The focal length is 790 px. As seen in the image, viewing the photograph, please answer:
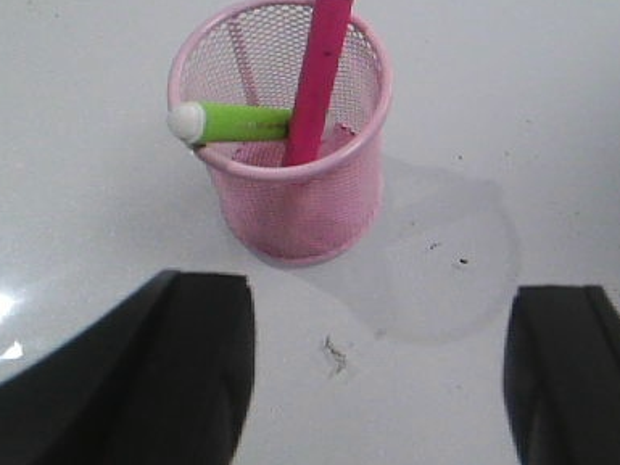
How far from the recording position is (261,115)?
0.325m

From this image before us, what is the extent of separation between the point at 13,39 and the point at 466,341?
0.976ft

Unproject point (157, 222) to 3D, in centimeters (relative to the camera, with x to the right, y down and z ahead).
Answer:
(-7.5, -0.5, 40.0)

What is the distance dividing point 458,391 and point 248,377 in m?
0.252

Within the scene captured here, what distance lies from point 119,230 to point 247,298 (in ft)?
0.973

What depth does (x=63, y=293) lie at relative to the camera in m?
0.390

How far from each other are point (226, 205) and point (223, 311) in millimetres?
253

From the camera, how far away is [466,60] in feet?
1.383

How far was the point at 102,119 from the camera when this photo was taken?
0.426m

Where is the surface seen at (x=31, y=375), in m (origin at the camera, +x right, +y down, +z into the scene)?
(-0.029, 0.015, 0.089)

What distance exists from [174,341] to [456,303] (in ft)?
0.924

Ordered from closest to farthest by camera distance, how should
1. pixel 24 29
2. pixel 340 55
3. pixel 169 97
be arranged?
pixel 169 97, pixel 340 55, pixel 24 29

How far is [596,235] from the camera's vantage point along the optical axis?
0.376 meters

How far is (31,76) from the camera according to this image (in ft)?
1.448

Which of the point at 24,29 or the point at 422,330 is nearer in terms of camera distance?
the point at 422,330

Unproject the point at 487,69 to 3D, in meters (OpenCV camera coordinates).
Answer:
(0.096, -0.088, 0.418)

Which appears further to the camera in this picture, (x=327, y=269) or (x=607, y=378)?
(x=327, y=269)

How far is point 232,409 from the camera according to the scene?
0.351 feet

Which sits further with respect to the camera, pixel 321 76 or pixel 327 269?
pixel 327 269

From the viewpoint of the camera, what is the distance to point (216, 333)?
0.340ft

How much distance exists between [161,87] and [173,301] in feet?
1.111

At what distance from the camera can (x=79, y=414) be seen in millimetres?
83

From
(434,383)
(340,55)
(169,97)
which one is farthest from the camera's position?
(434,383)
